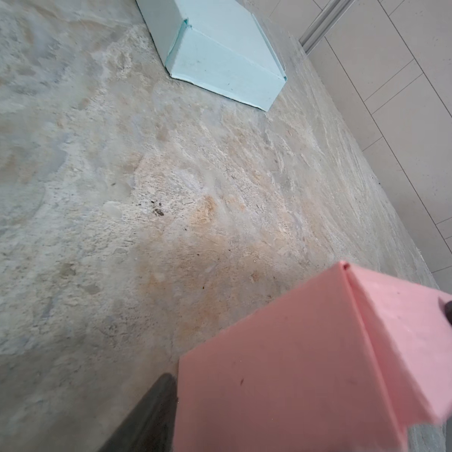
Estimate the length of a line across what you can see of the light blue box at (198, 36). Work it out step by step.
Physical size ≈ 15.9 cm
Opposite edges: (143, 16), (282, 67)
Size in pixels = √((282 - 143)² + (67 - 16)²) = 148 px
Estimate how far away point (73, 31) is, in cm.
17.8
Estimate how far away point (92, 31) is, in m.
0.190
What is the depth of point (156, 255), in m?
0.149
